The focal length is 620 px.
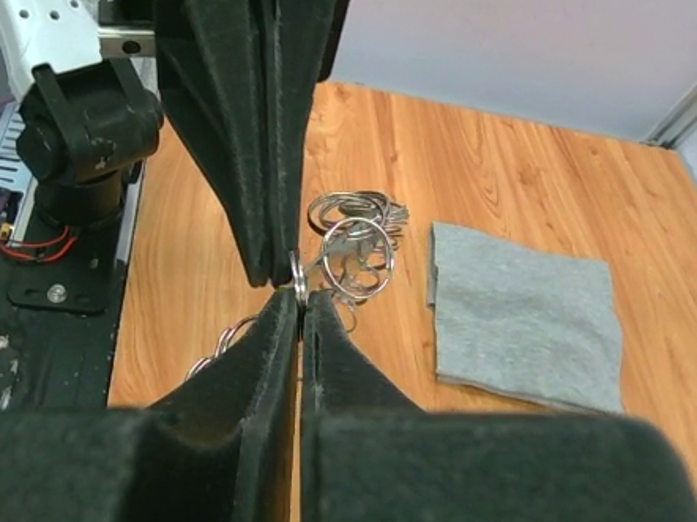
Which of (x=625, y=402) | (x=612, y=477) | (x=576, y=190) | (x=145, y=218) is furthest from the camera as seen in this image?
(x=576, y=190)

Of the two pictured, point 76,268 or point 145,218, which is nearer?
point 76,268

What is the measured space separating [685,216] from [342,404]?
0.83 meters

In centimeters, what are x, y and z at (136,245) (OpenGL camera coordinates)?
(-17.7, 1.3, -50.7)

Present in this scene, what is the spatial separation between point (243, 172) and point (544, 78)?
74.9 cm

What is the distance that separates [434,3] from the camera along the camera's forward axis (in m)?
0.71

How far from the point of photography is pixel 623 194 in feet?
2.53

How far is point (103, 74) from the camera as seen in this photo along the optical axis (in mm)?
398

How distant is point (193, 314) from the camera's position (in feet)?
1.60

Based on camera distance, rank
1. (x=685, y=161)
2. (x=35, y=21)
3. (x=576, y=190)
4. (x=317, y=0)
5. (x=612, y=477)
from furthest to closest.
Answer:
(x=685, y=161) > (x=576, y=190) > (x=35, y=21) > (x=317, y=0) > (x=612, y=477)

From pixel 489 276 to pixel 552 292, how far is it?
0.194 feet

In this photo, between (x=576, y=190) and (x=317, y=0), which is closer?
(x=317, y=0)

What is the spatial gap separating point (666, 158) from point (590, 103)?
0.424ft

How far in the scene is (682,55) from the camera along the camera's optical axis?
80.1cm

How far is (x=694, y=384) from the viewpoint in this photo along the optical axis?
0.62 metres

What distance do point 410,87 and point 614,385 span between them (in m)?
0.45

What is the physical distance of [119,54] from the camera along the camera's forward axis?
0.637 ft

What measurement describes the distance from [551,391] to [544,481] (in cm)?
53.3

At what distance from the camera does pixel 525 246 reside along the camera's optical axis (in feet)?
2.05

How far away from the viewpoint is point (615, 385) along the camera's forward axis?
0.56 m

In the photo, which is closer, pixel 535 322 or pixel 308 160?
pixel 535 322

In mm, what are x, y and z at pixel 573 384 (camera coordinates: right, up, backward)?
(193, -105, -540)

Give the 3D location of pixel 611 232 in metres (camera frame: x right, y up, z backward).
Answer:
(0.304, 0.034, -0.719)
